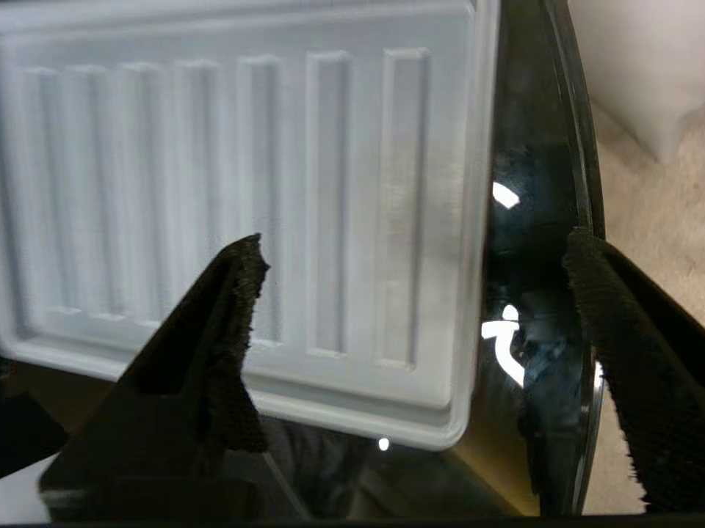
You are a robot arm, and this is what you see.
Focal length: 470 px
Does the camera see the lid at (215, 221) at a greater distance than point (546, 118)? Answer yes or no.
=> yes
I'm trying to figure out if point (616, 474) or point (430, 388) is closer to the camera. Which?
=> Looking at point (616, 474) and point (430, 388), what sits nearer the lens is point (430, 388).
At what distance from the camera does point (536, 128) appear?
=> The depth of point (536, 128) is 162 millimetres.
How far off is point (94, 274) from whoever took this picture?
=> The distance from the camera to point (94, 274) comes out to 245 millimetres.
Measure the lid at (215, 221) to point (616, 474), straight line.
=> The distance separating the lid at (215, 221) and point (616, 474) is roughly 590 millimetres.
